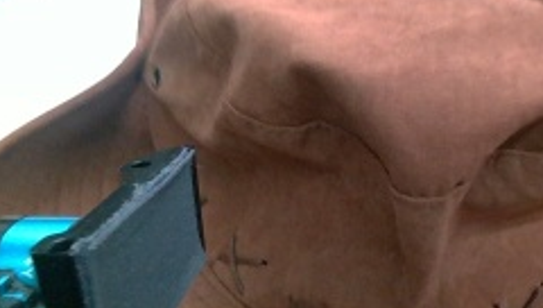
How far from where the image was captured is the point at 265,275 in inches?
6.98

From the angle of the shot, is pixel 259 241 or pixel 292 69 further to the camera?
pixel 259 241

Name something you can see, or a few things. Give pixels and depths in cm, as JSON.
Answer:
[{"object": "crown", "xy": [417, 66], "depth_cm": 11.5}]

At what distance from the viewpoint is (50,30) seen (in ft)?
1.432

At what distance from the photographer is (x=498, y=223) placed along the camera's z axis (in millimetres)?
145

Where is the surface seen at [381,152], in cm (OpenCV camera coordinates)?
(2.7, 0.0, 11.6)

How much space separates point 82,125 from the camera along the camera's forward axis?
199 mm

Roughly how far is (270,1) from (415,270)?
0.091 m

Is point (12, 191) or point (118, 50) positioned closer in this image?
point (12, 191)

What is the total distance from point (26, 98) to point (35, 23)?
0.109m

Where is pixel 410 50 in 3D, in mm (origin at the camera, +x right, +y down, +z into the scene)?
(35, -26, 121)

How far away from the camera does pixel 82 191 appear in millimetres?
210

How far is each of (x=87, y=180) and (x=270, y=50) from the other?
114 mm

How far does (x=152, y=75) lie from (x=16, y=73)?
0.778 ft

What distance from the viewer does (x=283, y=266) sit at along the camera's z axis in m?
0.172

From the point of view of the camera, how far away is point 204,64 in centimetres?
17.3

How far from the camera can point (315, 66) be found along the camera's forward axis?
12.1 cm
